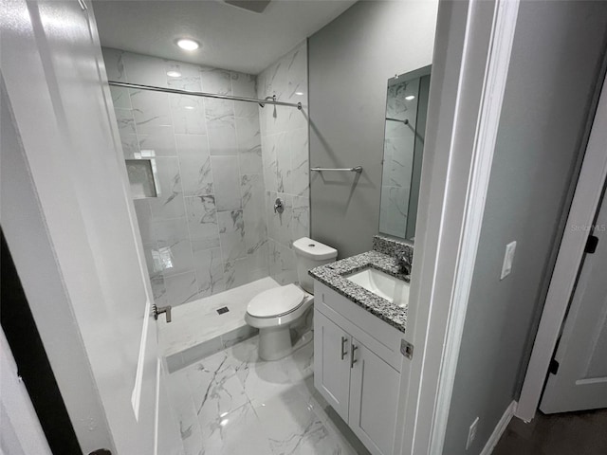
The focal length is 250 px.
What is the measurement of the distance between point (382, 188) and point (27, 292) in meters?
1.46

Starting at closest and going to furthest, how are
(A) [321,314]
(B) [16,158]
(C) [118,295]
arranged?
(B) [16,158] → (C) [118,295] → (A) [321,314]

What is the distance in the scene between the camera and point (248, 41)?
1790 millimetres

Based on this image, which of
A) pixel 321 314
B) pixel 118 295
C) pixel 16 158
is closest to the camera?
pixel 16 158

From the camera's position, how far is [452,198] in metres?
0.57

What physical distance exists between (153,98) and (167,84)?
0.17 meters

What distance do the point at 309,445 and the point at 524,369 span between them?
4.11 feet

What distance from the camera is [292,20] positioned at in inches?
61.3

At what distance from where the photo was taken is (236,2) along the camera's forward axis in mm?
1333

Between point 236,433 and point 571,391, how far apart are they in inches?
74.6

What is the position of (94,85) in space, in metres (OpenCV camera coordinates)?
(-0.50, -0.34, 0.59)

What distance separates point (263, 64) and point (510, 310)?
8.10 feet

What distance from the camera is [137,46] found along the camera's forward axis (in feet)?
6.08

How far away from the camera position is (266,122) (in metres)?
2.47

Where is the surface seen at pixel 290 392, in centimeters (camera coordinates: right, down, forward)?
(-9, 110, 165)

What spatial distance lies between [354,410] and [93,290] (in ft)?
4.31

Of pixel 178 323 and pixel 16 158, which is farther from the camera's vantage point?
pixel 178 323

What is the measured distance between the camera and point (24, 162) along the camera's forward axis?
258 millimetres

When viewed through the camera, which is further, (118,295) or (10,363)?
(118,295)

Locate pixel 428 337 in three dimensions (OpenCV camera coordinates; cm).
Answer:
(35, 31, 70)

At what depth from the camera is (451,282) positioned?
0.62m

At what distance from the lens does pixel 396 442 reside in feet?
2.92

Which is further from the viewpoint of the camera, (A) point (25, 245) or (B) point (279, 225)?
(B) point (279, 225)
